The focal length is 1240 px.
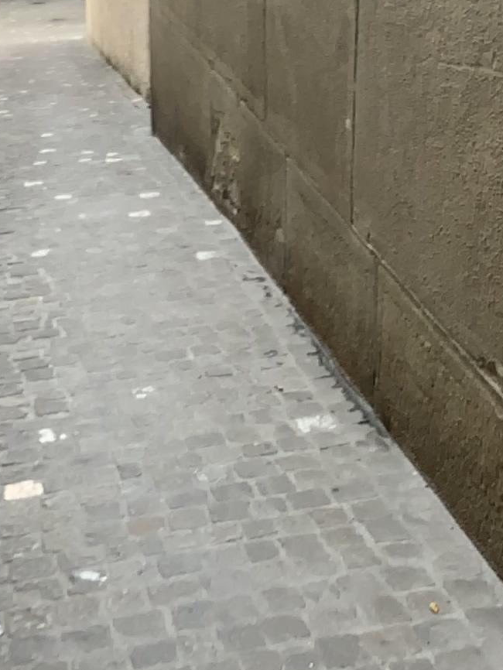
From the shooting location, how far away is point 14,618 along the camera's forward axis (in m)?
2.70

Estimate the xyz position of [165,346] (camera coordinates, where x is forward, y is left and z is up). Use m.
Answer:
(4.30, 0.30, -0.04)

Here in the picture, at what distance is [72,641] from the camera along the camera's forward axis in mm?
2596

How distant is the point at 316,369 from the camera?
401 centimetres

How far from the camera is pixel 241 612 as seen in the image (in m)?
2.65

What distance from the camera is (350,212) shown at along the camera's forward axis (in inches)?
143

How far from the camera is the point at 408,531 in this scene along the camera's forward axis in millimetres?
2938

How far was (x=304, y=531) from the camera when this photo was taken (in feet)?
9.77

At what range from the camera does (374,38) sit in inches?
129

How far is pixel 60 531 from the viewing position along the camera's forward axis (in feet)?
10.1
